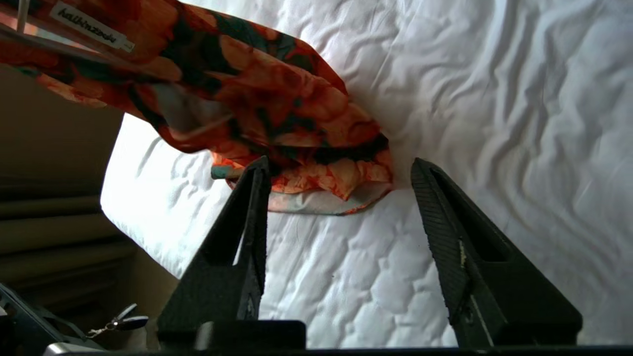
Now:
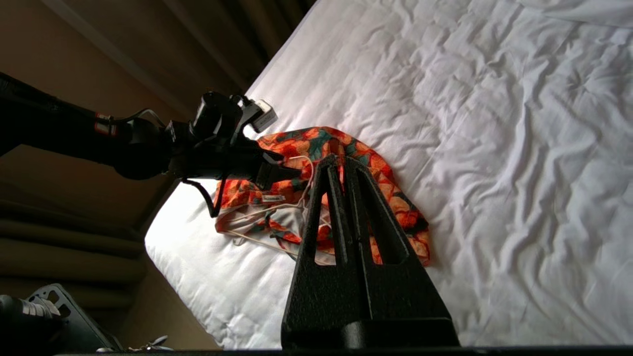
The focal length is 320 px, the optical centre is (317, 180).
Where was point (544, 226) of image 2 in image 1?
[530, 122]
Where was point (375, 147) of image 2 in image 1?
[319, 52]
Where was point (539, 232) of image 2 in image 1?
[524, 131]
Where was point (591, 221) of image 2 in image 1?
[590, 106]
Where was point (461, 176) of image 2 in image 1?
[427, 73]
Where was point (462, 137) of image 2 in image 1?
[426, 18]
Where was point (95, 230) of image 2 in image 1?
[68, 193]
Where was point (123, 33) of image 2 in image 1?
out of view
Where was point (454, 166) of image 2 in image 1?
[418, 61]
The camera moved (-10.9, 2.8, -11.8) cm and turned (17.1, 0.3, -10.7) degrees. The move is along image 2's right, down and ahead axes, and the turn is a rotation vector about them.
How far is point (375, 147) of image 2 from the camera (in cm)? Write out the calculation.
In image 1: (319, 52)
Lens distortion: small
With the camera's turn undone = (319, 52) rotated by (-17.1, -0.3, 10.7) degrees = (331, 155)
Parallax in x = 331 - 375 = -44 px
Pixels from centre = 331 - 317 = 14 px
Depth = (focal length · move right - pixels from centre · move ahead) / parallax = (320 · (-10.9) - 14 · (-11.8)) / (-44) = (-3488 - (-165.2)) / (-44) = -3322.8 / (-44) = 75.5 cm
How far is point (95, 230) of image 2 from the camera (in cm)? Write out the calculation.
In image 1: (68, 193)
Lens distortion: small
With the camera's turn undone = (68, 193) rotated by (-17.1, -0.3, 10.7) degrees = (49, 242)
Parallax in x = 49 - 95 = -46 px
Pixels from centre = 49 - 317 = -268 px
Depth = (focal length · move right - pixels from centre · move ahead) / parallax = (320 · (-10.9) - (-268) · (-11.8)) / (-46) = (-3488 - 3162.4) / (-46) = -6650.4 / (-46) = 144.6 cm
